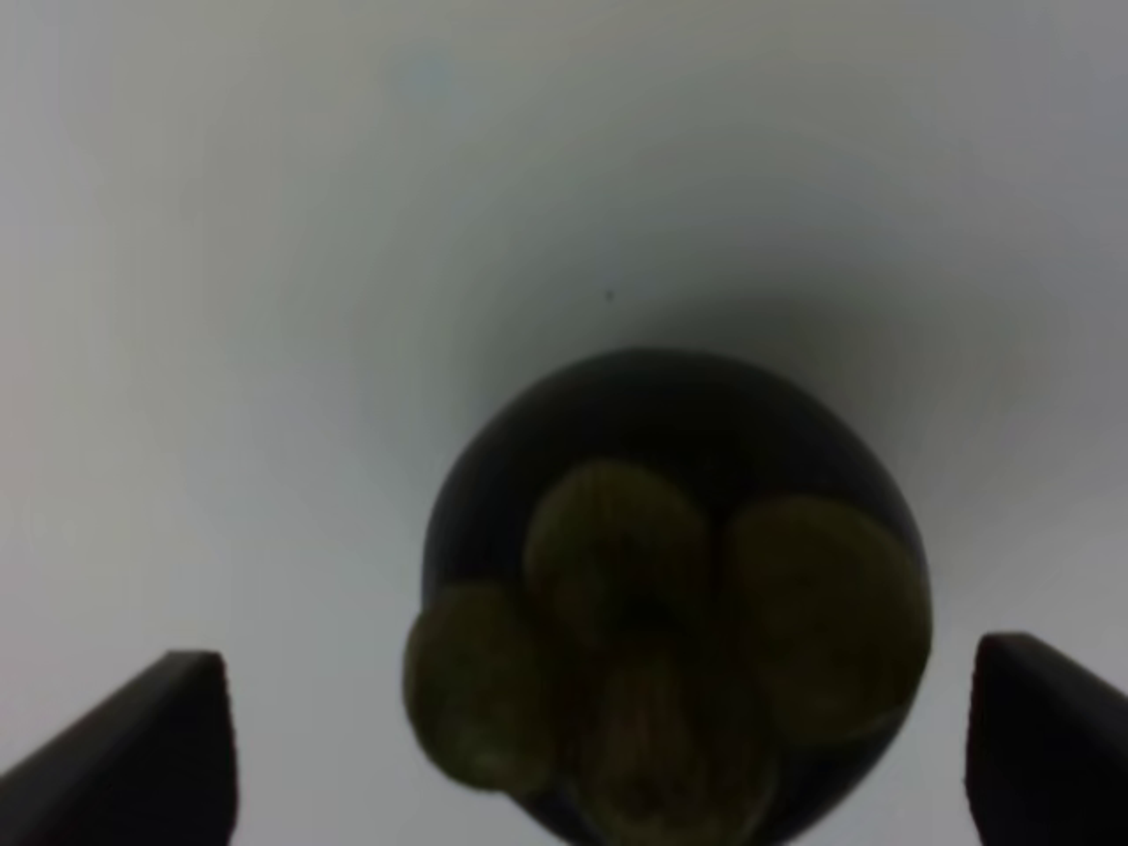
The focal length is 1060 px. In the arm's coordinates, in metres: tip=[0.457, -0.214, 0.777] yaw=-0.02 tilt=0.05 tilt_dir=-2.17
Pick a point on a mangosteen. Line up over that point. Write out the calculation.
Mangosteen: pixel (670, 600)
Where the gripper would land: (602, 680)
Gap right in the picture ≈ 0.008 m
Gap up in the picture ≈ 0.006 m
Picture right, in the arm's axes = (cos(yaw), sin(yaw)) = (cos(-0.02), sin(-0.02)) = (1.000, -0.020)
Picture up, in the arm's axes = (-sin(yaw), cos(yaw)) = (0.020, 1.000)
Move = gap right · picture right + gap up · picture up = 0.008 · (1.000, -0.020) + 0.006 · (0.020, 1.000) = (0.008, 0.006) m
New position = tip + move = (0.457, -0.214) + (0.008, 0.006) = (0.465, -0.208) m
Length of the move = √(0.008² + 0.006²) = 0.010 m
Lined up before moving (within 0.02 m)? 0.010 < 0.02, so yes
